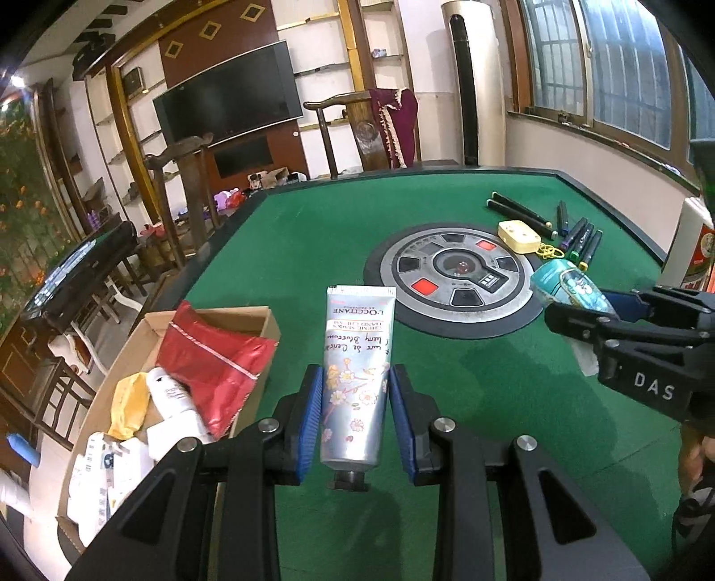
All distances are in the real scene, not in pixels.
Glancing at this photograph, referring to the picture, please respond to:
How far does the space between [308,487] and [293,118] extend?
224.3 centimetres

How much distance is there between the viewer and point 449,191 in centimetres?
50.7

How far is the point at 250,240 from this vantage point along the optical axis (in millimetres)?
472

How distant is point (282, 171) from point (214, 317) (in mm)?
2075

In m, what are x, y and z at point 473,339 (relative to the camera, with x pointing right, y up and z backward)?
(0.106, -0.035, -0.233)

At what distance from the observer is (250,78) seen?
1454 mm

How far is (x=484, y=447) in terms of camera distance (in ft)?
0.228

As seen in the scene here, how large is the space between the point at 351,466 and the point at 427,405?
4.0 centimetres

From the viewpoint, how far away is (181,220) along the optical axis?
212.5 centimetres

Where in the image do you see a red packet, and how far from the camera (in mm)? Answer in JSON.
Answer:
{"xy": [215, 362], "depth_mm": 192}

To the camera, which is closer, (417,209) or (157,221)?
(417,209)

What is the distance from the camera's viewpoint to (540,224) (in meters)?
0.344

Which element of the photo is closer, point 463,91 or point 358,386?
point 358,386

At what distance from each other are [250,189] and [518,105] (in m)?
2.154

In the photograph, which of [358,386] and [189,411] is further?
[189,411]

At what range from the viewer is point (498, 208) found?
40.8 centimetres

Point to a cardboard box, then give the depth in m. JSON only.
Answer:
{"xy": [147, 326], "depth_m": 0.285}

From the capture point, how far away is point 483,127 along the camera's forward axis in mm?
1454

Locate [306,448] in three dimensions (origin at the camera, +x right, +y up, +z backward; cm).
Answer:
(-1.6, -4.7, -7.7)

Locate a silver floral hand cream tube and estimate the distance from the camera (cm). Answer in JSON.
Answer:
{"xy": [358, 357], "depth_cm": 12.1}
